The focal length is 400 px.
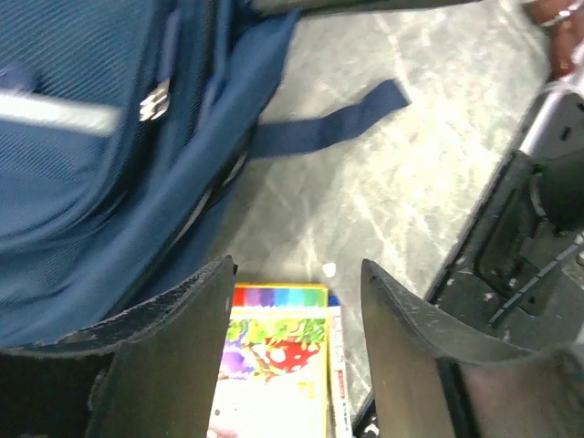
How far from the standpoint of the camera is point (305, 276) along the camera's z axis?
0.897 ft

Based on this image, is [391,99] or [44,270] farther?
[391,99]

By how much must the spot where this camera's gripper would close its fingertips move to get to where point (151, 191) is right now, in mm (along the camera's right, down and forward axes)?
(-66, -31, 36)

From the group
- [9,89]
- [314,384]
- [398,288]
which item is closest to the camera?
[398,288]

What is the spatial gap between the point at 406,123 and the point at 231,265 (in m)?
0.218

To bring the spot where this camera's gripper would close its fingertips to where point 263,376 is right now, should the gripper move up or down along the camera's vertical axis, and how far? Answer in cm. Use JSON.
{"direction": "down", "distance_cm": 7.8}

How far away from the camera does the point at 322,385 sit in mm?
247

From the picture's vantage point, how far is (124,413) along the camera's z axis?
0.218 ft

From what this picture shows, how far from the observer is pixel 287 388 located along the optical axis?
24.2 centimetres

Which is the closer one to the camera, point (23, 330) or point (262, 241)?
point (23, 330)

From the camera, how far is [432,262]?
296mm

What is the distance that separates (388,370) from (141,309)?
0.201 feet

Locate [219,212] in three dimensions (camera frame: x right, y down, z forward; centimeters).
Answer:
(-3.9, -0.4, 21.9)

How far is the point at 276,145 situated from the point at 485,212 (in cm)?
17.8

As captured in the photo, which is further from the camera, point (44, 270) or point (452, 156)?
point (452, 156)

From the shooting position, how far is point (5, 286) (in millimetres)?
174

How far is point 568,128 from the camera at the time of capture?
1.097ft

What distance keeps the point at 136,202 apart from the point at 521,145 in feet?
1.012

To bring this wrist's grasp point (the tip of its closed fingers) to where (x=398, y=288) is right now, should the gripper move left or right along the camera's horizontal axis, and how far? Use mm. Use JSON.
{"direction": "right", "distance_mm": 28}

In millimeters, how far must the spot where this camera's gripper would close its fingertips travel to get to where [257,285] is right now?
105

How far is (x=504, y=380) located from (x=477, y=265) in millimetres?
281

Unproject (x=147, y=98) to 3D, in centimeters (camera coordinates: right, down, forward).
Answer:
(-6.5, -5.4, 18.0)

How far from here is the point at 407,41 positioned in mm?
321

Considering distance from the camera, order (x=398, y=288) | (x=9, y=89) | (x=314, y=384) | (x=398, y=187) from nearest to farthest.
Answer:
(x=398, y=288), (x=9, y=89), (x=314, y=384), (x=398, y=187)

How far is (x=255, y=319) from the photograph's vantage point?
0.244 metres

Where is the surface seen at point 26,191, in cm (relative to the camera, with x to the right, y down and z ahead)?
(-11.4, -1.2, 17.5)

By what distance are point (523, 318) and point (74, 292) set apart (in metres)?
0.308
